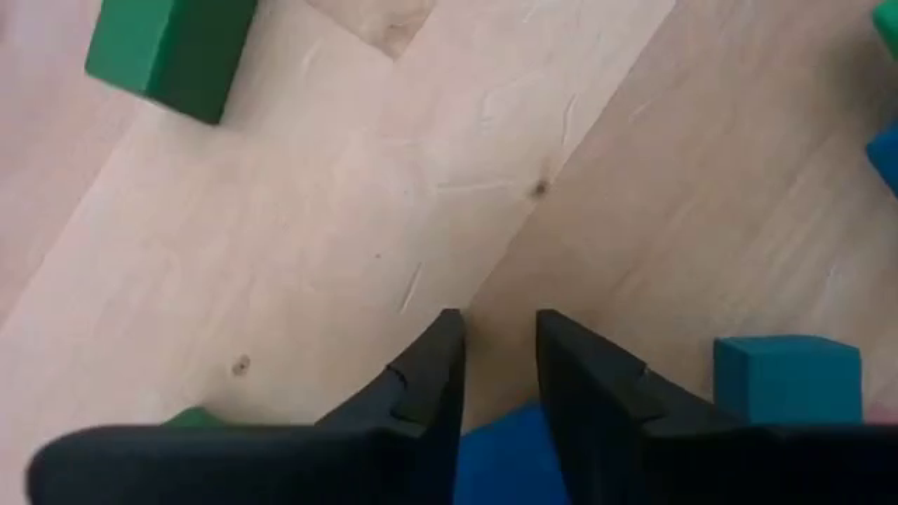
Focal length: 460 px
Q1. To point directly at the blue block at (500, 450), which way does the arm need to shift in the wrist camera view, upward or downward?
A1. down

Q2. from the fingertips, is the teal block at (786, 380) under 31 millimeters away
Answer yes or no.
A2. no

